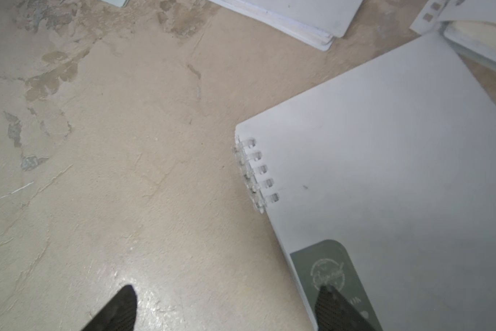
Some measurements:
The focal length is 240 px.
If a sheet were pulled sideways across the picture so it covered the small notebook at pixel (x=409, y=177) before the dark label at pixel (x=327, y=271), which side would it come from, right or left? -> right
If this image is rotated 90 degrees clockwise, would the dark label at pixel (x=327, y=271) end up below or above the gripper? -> below
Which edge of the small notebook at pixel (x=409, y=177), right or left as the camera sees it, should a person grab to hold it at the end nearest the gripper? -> left
